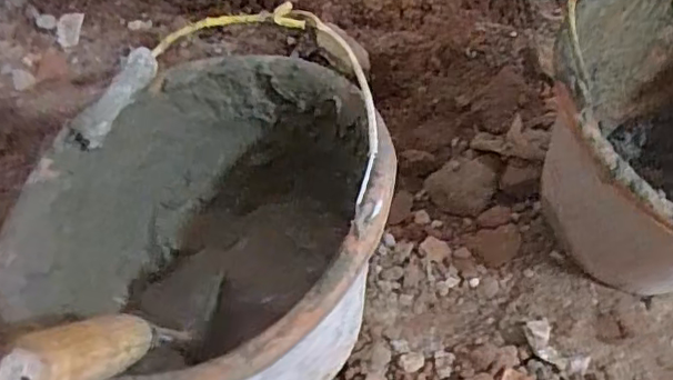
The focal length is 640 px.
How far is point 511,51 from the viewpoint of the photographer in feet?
2.81

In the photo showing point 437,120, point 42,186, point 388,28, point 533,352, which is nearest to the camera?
point 42,186

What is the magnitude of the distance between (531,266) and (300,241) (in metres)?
0.23

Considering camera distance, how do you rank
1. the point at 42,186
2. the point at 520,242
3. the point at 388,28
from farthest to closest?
the point at 388,28
the point at 520,242
the point at 42,186

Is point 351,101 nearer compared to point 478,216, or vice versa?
point 351,101

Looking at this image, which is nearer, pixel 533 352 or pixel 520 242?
pixel 533 352

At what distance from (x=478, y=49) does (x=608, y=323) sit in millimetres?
429

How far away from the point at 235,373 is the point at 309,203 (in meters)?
0.24

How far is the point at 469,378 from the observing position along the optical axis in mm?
563

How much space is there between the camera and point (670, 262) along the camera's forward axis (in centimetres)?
53.3

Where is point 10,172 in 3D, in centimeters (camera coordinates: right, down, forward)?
(-35.5, -2.1, 75.5)

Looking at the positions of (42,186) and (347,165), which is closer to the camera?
(42,186)

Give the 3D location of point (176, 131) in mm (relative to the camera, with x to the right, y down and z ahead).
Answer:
(-137, -51, 574)

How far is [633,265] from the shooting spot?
56.3 centimetres

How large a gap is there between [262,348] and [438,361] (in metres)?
0.25

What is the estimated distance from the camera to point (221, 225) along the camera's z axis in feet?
2.02

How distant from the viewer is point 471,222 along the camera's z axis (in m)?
0.67

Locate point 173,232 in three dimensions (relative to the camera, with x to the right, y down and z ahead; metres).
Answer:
(-0.143, 0.037, 0.599)

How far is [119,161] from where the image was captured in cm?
54.5

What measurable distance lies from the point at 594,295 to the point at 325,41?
0.45 m

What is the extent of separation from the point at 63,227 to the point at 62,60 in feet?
1.45

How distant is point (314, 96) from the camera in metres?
0.54

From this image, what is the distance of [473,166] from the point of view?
70.3 cm
